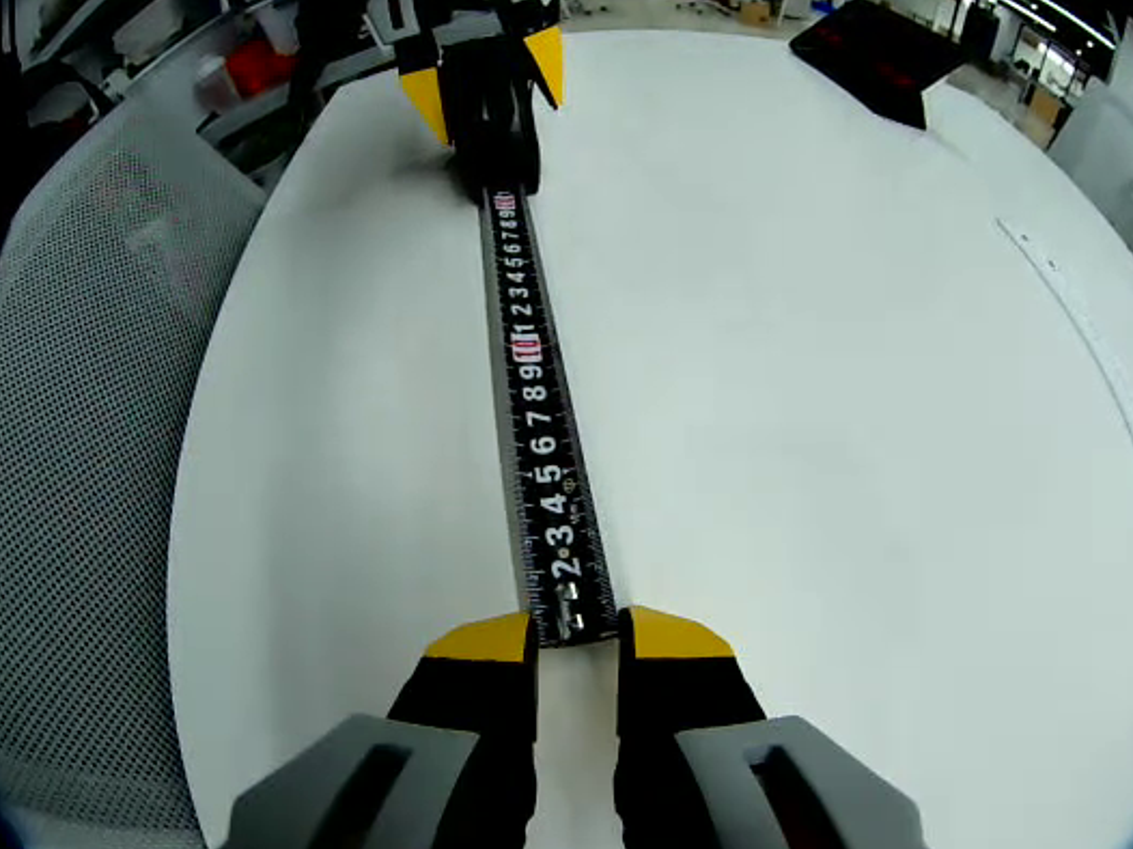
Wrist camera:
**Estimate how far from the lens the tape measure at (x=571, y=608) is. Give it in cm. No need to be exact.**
11 cm

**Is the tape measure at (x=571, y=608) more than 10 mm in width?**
yes

